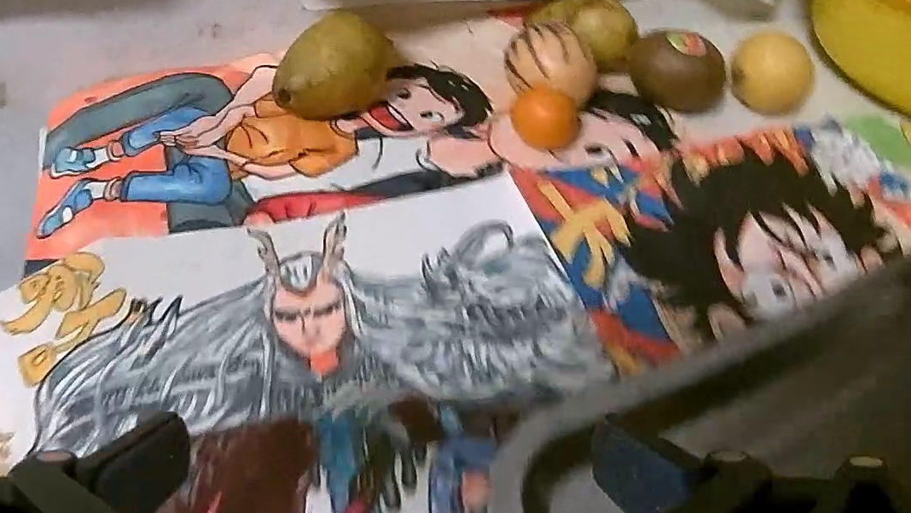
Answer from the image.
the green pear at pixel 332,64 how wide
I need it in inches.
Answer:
2.3in
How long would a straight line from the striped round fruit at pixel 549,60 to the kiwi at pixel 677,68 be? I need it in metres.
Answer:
0.082m
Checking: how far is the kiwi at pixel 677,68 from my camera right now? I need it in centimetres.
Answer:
33.2cm
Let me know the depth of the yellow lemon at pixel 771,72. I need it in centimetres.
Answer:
33.6cm
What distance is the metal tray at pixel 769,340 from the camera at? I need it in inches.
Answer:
8.8in
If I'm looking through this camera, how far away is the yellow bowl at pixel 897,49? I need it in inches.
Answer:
12.8in
